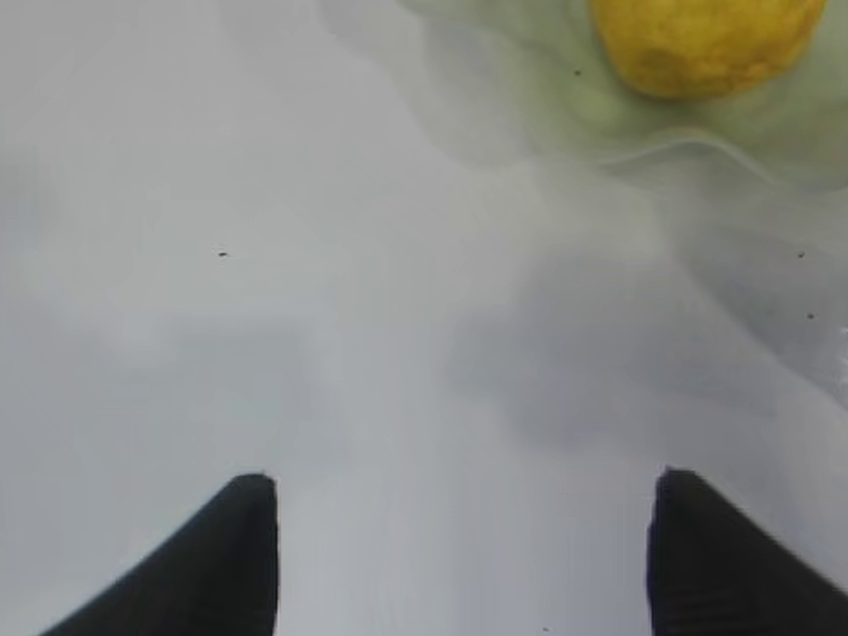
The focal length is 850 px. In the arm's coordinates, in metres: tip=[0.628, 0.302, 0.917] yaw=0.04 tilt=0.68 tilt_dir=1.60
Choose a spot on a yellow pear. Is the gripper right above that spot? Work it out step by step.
Yellow pear: pixel (704, 2)
Where the gripper would land: (451, 560)
Offset right in the image ≈ 0.073 m
Offset up in the image ≈ 0.158 m
Image right, in the arm's axes = (cos(yaw), sin(yaw)) = (cos(0.04), sin(0.04)) = (0.999, 0.040)
Image up, in the arm's axes = (-sin(yaw), cos(yaw)) = (-0.040, 0.999)
Move = offset right × image right + offset up × image up = 0.073 × (0.999, 0.040) + 0.158 × (-0.040, 0.999) = (0.067, 0.161) m
New position = tip + move = (0.628, 0.302) + (0.067, 0.161) = (0.695, 0.463) m
Distance to move = √(0.067² + 0.161²) = 0.174 m
Lined up (within 0.02 m)? 0.174 ≥ 0.02, so no
